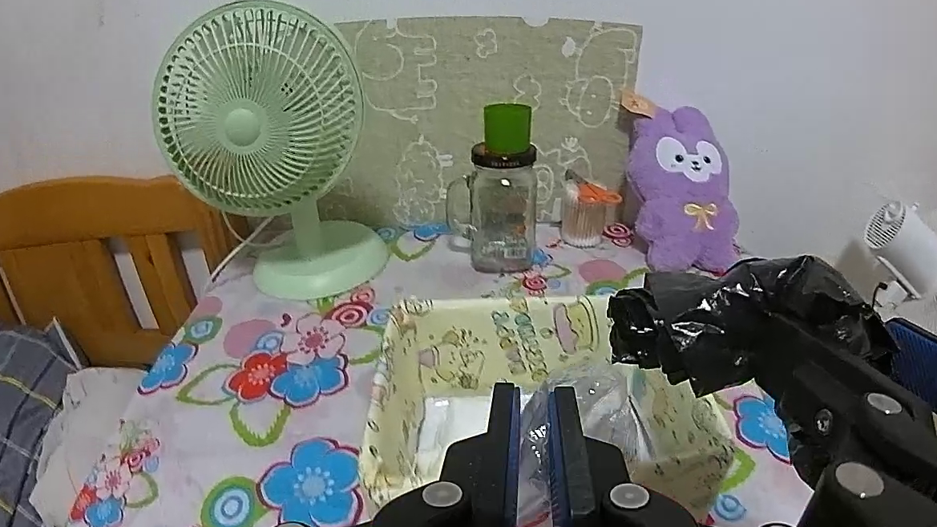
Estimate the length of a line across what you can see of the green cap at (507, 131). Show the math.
Actual span ≈ 5.4 cm
Edges: (507, 103), (507, 154)
Span in pixels = 154 − 103 = 51 px
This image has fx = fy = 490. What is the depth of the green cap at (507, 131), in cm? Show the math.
Depth = focal length × actual span / span in pixels = 490 × 5.4 / 51 = 51.9 cm
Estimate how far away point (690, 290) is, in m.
0.12
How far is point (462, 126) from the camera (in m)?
0.62
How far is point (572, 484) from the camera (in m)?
0.08
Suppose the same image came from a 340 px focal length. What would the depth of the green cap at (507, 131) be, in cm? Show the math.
Depth = focal length × actual span / span in pixels = 340 × 5.4 / 51 = 36.0 cm
